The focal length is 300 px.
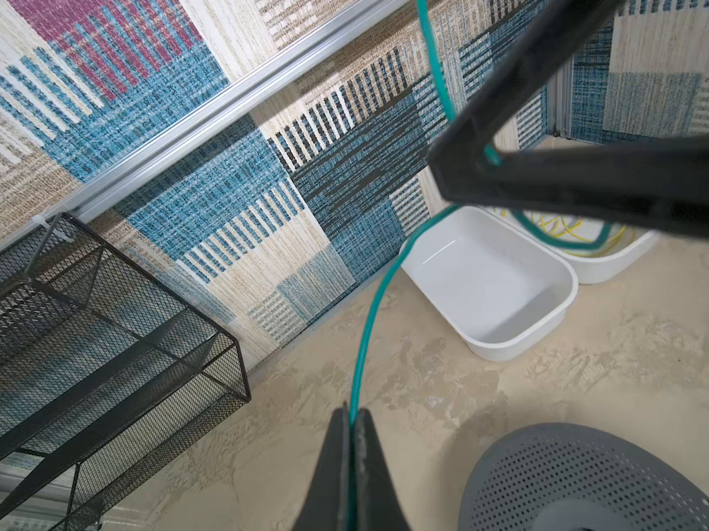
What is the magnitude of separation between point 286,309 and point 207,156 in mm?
291

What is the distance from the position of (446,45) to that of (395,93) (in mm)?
116

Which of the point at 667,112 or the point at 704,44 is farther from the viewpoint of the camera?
the point at 667,112

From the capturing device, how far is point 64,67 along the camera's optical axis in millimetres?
307

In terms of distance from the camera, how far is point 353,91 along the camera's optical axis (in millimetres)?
459

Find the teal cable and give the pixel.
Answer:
(375,299)

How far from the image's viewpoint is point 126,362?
41.3 centimetres

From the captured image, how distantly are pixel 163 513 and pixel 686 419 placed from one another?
69.9 centimetres

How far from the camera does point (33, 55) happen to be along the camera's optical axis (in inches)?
11.52

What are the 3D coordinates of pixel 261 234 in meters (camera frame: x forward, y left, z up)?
(0.501, 0.157, 0.050)

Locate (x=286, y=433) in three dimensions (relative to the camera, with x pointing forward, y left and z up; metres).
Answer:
(0.480, 0.109, -0.248)

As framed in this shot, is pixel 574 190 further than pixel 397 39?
No

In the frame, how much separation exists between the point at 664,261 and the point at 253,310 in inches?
24.74

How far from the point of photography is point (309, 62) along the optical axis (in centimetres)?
36.2

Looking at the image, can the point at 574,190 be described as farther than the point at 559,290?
No

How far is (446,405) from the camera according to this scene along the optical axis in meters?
0.402

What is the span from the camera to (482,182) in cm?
7.6

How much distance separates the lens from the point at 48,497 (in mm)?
500
